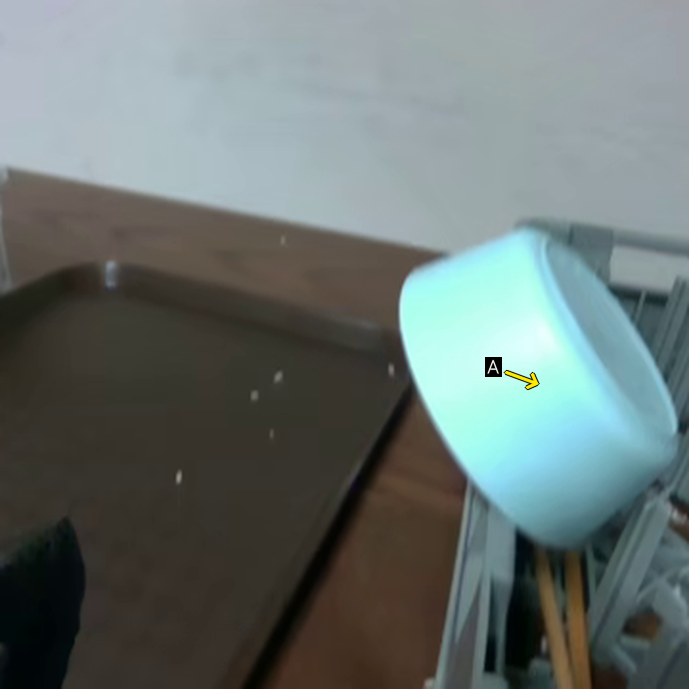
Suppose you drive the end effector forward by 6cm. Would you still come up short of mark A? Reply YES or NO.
YES
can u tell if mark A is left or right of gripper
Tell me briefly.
Relative to my fingers, mark A is on my right.
